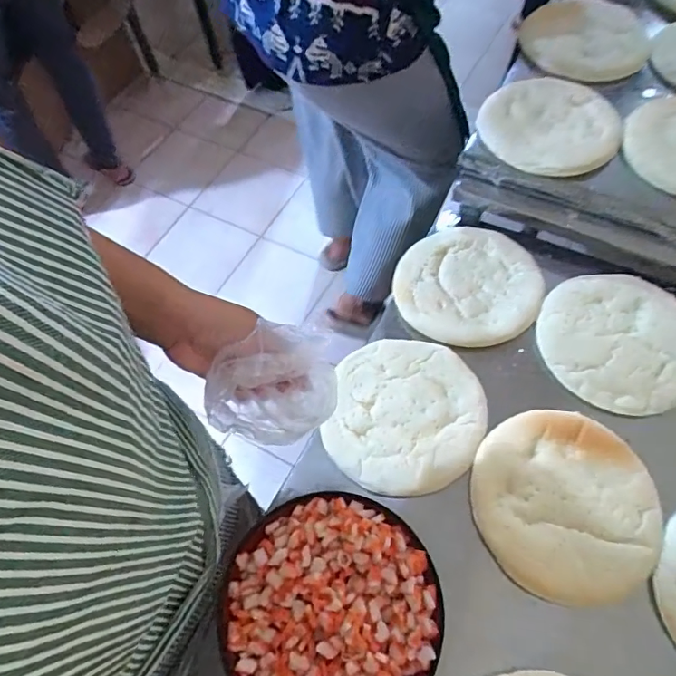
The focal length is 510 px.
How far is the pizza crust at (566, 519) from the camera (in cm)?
56.4
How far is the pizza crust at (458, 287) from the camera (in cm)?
72.0
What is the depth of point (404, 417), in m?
0.618
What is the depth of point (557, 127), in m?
0.751
